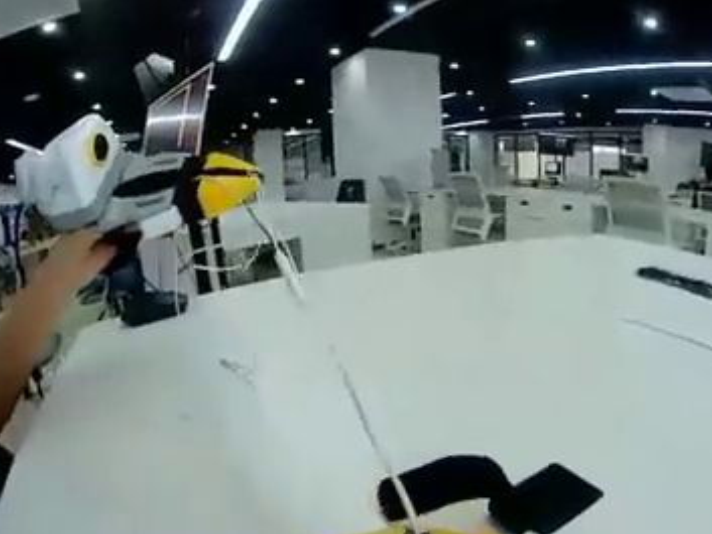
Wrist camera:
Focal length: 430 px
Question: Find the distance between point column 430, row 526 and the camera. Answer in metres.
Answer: Approximately 0.157 m.

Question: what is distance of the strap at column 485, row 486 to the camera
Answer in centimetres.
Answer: It's 14.5 cm away.

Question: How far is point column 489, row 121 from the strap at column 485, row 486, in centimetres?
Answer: Just about 598.6 cm.

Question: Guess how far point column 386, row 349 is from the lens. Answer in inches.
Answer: It's 14.3 in away.

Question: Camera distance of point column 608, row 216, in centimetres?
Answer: 226.0 cm, roughly.

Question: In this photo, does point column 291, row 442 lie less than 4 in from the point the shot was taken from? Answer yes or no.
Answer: no

